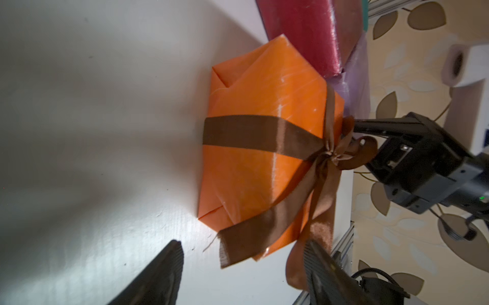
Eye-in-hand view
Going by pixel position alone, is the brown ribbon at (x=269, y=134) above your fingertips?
Yes
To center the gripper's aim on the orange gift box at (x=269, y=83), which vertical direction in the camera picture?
Up
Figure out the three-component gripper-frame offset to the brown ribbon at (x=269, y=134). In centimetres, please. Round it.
Right by 2 centimetres, then up by 5 centimetres, then forward by 4 centimetres
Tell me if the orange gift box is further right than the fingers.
Yes
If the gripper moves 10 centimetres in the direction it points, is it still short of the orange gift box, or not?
No
